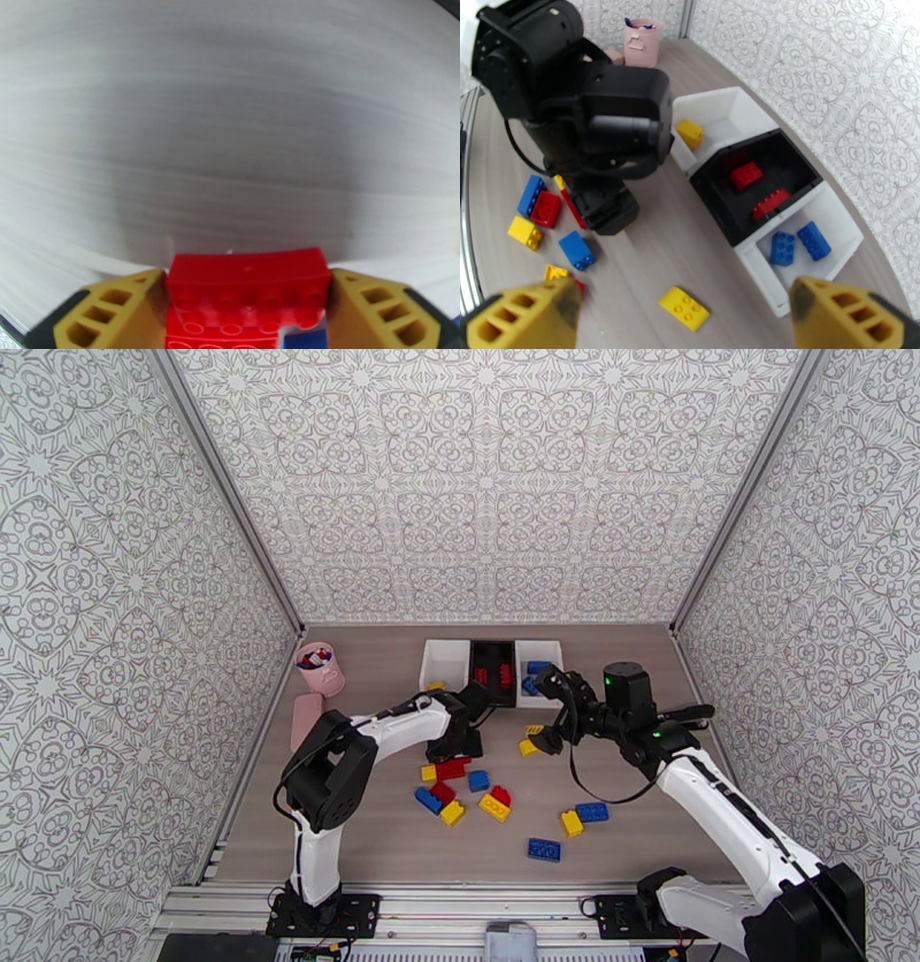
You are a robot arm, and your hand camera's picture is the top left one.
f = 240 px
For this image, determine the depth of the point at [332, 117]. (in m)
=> roughly 0.079 metres
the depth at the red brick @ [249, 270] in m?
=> roughly 0.084 metres
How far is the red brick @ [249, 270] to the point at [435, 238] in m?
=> roughly 0.108 metres
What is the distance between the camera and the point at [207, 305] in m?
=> roughly 0.078 metres
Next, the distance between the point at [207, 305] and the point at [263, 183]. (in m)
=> roughly 0.051 metres
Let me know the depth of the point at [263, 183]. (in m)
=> roughly 0.086 metres
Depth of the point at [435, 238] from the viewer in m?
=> roughly 0.096 metres
